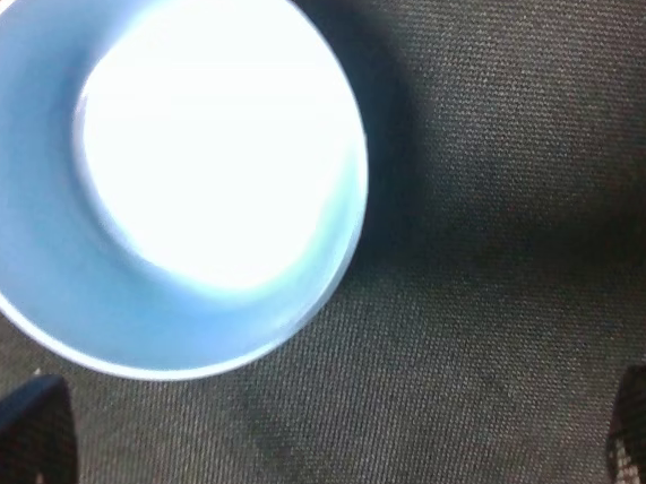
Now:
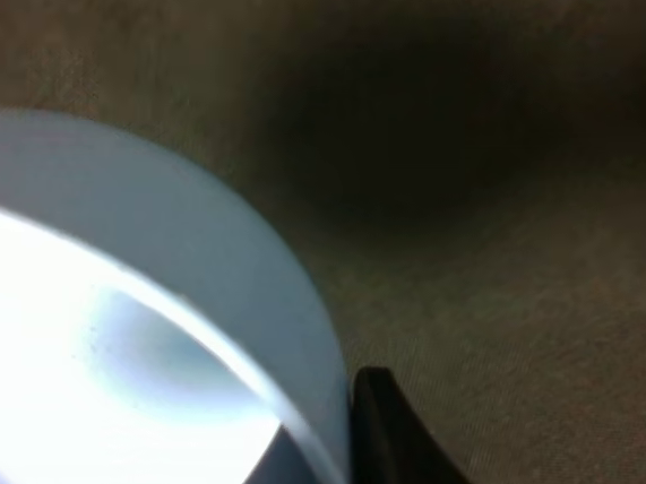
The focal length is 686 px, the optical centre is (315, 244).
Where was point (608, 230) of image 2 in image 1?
out of view
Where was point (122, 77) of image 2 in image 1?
out of view
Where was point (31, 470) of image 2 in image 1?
out of view
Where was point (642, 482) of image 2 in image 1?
out of view
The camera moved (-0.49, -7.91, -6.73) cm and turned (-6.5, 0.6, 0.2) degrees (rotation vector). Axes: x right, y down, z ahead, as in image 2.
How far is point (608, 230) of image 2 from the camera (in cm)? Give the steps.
Match in image 1: out of view, so can't triangulate
Depth ~ 27.9 cm
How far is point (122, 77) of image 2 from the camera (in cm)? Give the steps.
Match in image 1: out of view, so can't triangulate
Depth ~ 26.3 cm
